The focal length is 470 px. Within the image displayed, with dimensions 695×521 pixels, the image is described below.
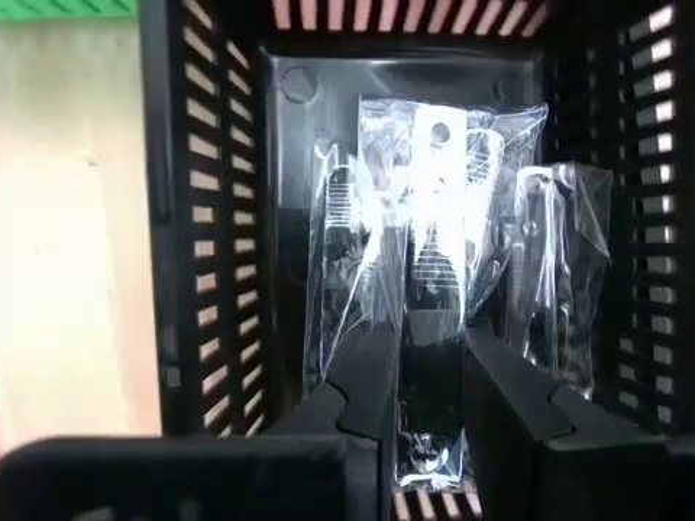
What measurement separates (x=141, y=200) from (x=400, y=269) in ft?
0.26

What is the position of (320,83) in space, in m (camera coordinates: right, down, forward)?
(-0.007, -0.051, 0.135)

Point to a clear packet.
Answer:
[427, 203]

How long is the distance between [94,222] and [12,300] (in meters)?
0.03

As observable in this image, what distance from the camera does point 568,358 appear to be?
0.12m

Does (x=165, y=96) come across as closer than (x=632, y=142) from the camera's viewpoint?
Yes

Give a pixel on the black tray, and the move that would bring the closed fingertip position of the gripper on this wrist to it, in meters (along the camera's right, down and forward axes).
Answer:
(204, 217), offset (-0.048, -0.027, -0.010)

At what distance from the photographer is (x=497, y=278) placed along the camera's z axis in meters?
0.10

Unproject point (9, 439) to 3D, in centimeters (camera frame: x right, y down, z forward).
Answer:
(-9.4, 5.0, 13.7)

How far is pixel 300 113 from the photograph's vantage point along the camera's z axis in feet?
0.44

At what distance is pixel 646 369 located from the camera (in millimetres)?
107

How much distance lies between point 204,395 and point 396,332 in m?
0.04

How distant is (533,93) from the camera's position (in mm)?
136

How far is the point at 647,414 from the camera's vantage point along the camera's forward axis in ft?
0.35

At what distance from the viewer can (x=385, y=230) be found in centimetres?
10.4

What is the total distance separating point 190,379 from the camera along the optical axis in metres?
0.09

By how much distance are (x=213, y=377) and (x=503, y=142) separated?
0.267ft

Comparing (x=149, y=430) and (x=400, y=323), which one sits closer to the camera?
(x=400, y=323)
